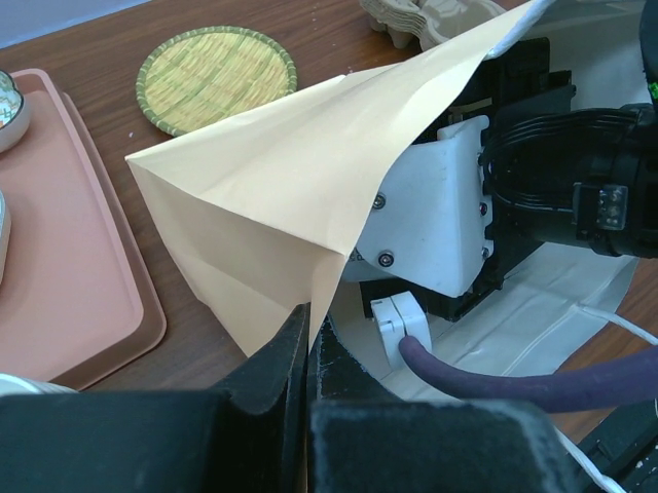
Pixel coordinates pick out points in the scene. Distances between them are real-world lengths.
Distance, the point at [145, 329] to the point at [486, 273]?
approx. 27.1 cm
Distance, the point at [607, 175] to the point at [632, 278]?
approx. 33.1 cm
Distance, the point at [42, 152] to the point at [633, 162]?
approx. 48.9 cm
